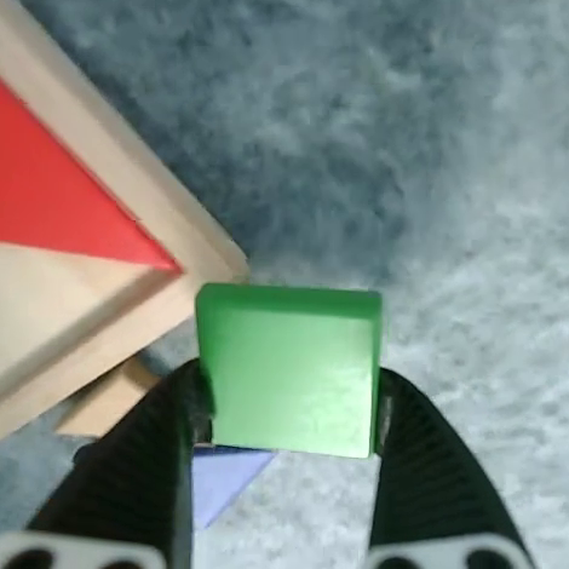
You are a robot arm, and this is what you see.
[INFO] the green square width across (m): 0.03
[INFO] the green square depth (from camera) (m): 0.11
